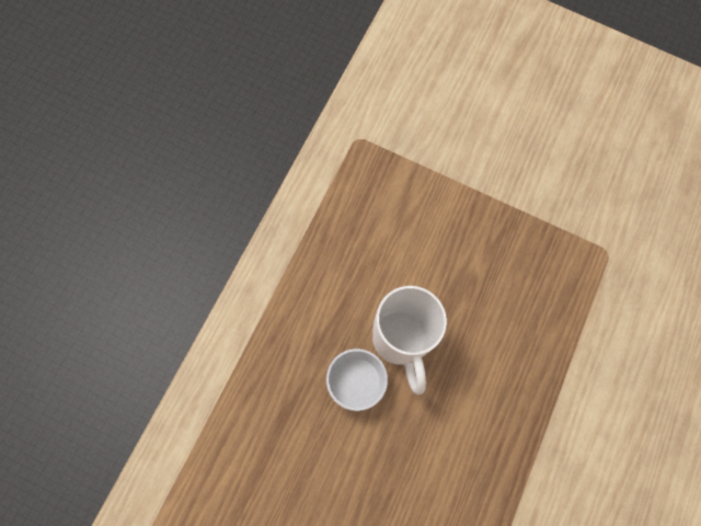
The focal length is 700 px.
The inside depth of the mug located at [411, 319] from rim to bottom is 0.097 meters.
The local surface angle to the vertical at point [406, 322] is 89°.
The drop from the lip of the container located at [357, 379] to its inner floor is 0.031 meters.
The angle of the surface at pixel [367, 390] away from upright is 90°.
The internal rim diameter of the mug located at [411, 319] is 0.072 meters.
